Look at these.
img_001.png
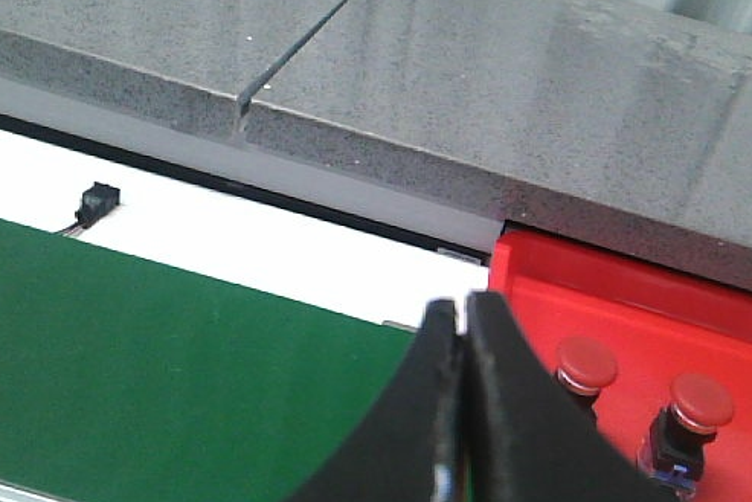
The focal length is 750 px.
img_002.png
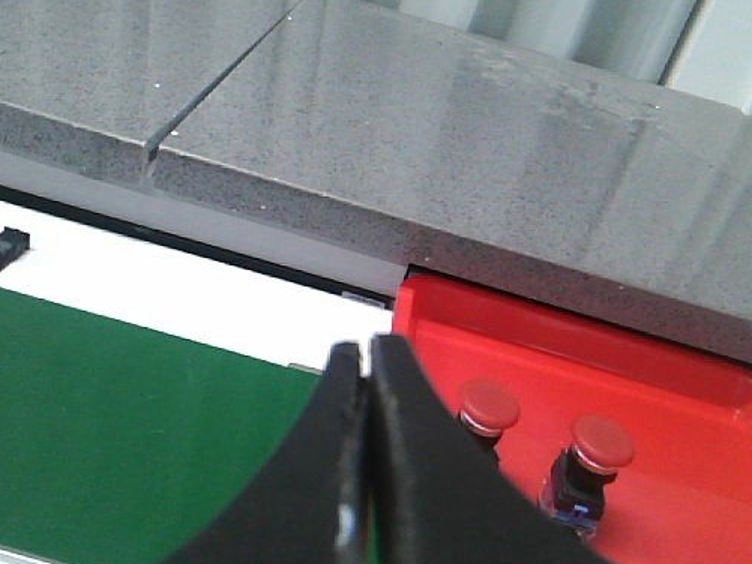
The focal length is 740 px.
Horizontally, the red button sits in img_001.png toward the right.
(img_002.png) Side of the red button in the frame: right.
